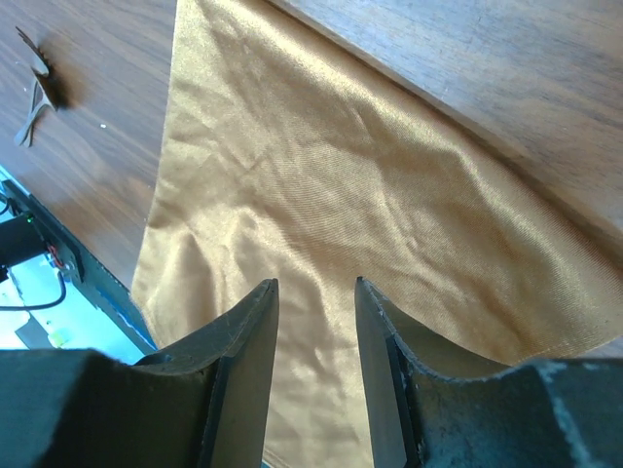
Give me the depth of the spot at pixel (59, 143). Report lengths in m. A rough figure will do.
0.41 metres.
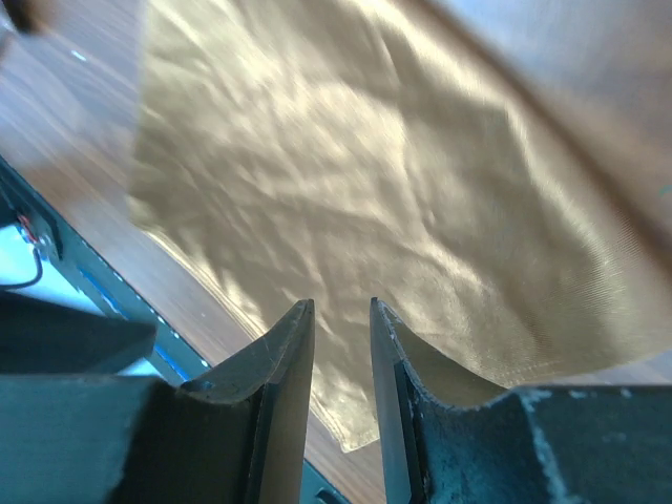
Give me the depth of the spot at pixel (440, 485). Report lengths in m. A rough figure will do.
0.06 metres.
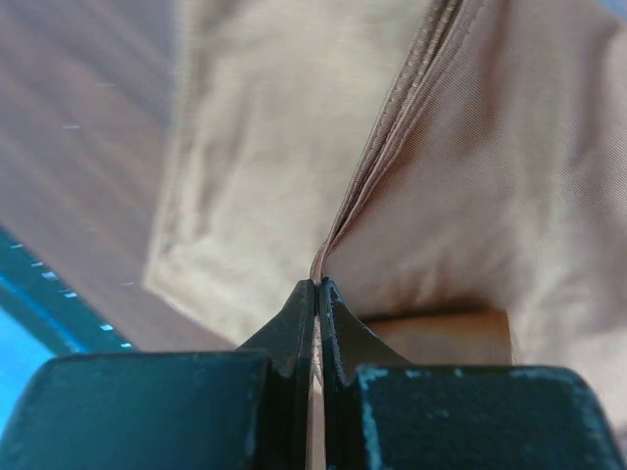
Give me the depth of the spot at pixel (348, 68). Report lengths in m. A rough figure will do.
0.16 metres.
